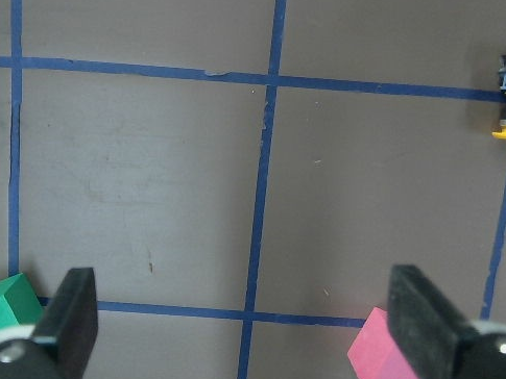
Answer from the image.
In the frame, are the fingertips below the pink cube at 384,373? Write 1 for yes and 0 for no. 0.
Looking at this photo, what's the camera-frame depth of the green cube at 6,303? About 17.4 inches.
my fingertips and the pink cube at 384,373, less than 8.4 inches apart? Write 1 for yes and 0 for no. 0
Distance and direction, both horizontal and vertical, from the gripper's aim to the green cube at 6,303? Shift it 7.8 inches left and 5.9 inches down.
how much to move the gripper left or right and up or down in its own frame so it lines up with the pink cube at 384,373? You'd move 5.7 inches right and 8.3 inches down.
